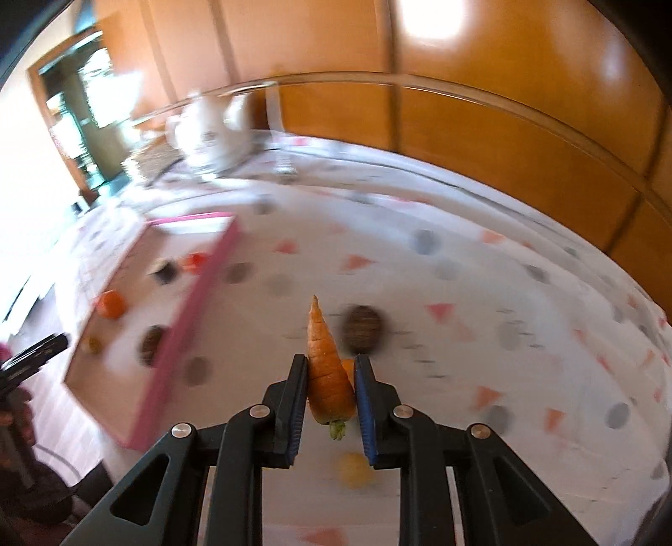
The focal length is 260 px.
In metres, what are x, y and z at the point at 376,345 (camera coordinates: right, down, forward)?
(0.039, 0.043, 0.209)

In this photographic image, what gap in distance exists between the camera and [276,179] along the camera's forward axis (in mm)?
376

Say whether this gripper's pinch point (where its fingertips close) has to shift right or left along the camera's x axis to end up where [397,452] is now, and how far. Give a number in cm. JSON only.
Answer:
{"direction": "right", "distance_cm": 1.9}

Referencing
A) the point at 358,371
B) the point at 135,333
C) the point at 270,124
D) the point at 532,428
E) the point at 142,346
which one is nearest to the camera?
the point at 358,371

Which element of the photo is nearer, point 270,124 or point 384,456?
point 384,456

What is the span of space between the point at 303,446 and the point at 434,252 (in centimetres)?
23.5

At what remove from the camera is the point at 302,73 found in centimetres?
32.9

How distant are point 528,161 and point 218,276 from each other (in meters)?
0.43

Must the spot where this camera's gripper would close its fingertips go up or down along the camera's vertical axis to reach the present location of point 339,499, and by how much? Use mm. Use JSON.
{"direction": "down", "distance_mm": 121}

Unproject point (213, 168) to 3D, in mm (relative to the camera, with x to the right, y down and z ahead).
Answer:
(-232, -247, 433)

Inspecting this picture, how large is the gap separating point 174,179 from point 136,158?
16.8 cm

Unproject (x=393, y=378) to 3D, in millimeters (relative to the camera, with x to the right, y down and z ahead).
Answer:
(54, 72, 206)

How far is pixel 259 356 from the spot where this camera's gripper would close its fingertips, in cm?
11.9

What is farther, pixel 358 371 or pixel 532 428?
pixel 532 428

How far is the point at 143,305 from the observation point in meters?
0.27

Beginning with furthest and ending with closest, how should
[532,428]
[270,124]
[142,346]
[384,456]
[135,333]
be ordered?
1. [270,124]
2. [135,333]
3. [142,346]
4. [532,428]
5. [384,456]

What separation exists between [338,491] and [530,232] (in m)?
0.36

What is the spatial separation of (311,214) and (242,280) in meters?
0.12

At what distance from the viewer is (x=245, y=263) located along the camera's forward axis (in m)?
0.29

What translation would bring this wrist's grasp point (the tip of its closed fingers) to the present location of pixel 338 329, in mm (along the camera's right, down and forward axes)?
(7, -3, 108)

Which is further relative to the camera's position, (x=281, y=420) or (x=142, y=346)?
(x=142, y=346)

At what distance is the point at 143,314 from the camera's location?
0.27 metres

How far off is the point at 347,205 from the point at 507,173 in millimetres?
237

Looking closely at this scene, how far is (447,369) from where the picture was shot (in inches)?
8.02

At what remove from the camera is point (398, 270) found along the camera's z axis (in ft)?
0.88

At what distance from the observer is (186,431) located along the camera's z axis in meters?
0.06

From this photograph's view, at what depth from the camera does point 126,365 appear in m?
0.23
